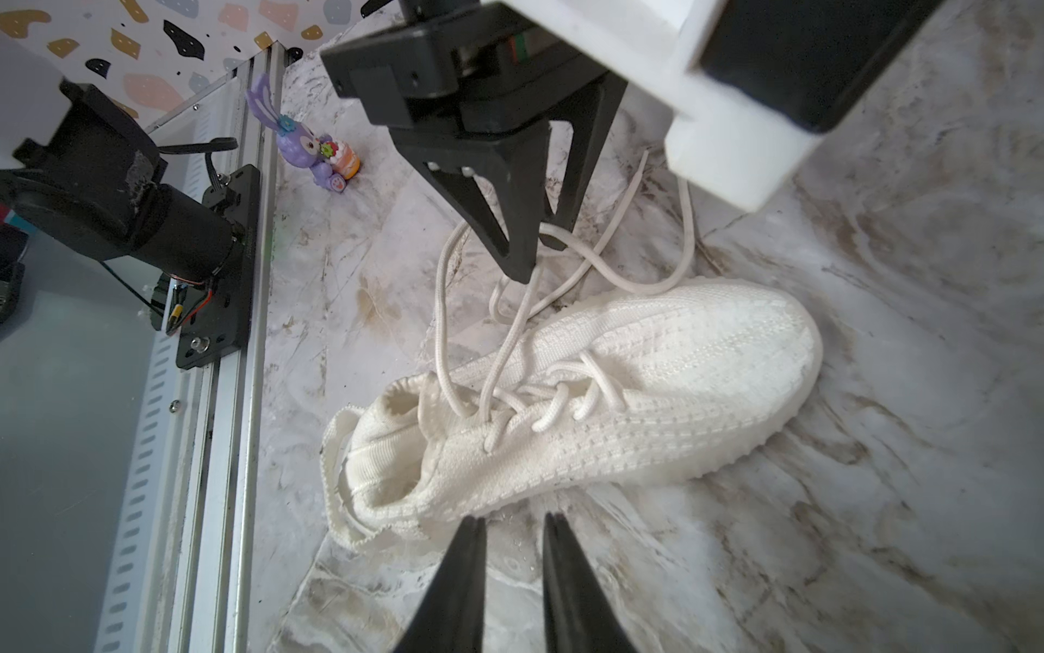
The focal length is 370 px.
Which way would a fan aimed from the knit shoe located at (643,388) at the small purple toy located at (328,157) push the air, left or right as seen by the camera?

Left

If a detector's box slid from the knit shoe located at (643,388) onto the small purple toy located at (328,157) by mistake, did it slide left or right?

Left

